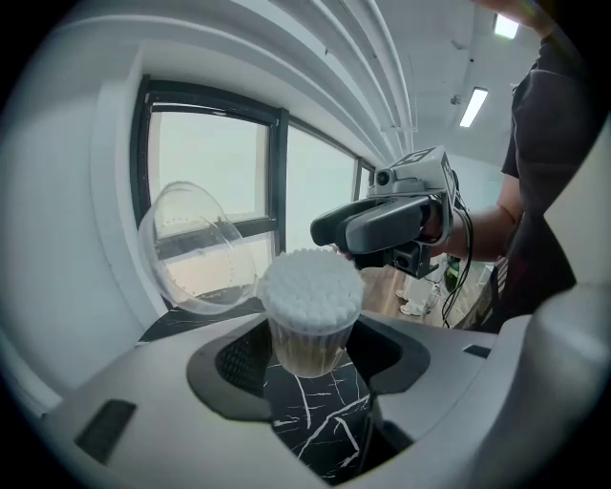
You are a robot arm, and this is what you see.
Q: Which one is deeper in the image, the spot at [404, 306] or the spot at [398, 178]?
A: spot at [404, 306]
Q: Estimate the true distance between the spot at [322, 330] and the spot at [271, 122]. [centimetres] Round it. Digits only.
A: 117
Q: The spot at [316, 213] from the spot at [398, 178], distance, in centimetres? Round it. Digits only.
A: 146
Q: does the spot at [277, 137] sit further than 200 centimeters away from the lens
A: no
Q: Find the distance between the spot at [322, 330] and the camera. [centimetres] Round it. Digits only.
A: 6
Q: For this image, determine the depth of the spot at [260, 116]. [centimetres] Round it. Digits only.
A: 73
